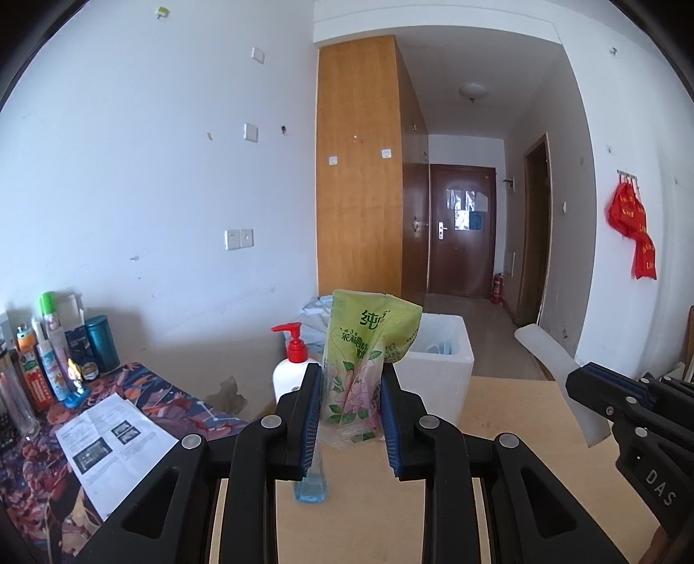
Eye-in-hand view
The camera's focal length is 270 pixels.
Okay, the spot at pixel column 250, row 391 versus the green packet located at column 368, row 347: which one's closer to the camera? Should be the green packet located at column 368, row 347.
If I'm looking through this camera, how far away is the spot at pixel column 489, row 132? That's 111.8 inches.
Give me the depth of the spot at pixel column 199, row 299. It's about 36.7 inches away.
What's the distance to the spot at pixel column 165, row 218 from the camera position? About 28.8 inches from the camera.
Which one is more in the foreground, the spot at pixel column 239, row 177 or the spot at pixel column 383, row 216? the spot at pixel column 239, row 177
